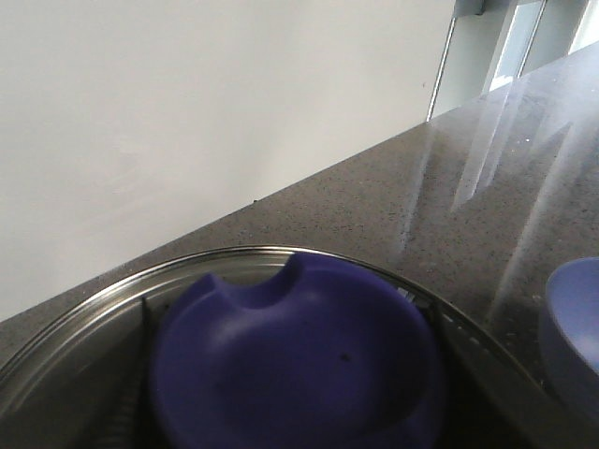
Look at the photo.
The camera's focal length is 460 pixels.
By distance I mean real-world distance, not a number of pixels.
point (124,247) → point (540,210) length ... 42.9 cm
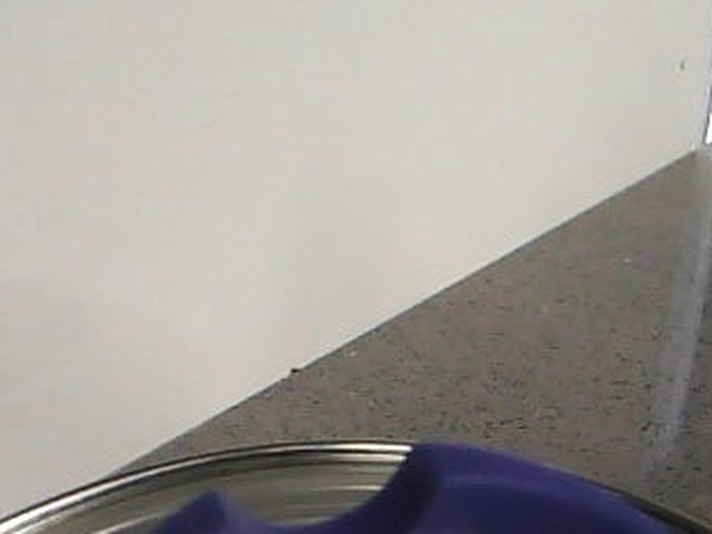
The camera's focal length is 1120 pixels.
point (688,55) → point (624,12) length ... 8.4 cm
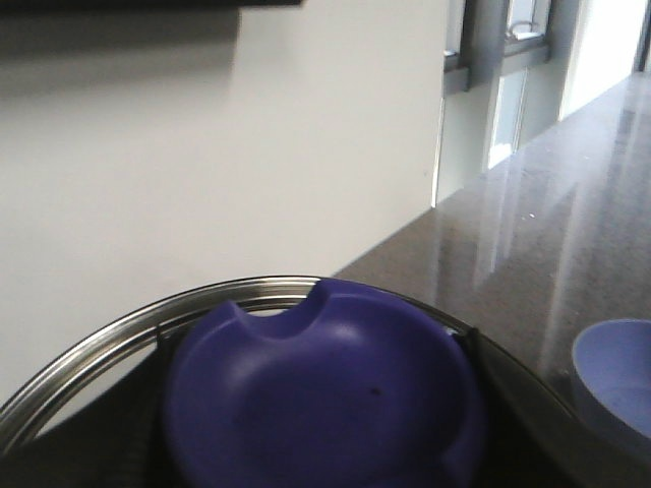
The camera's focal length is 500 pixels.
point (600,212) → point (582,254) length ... 14.6 cm
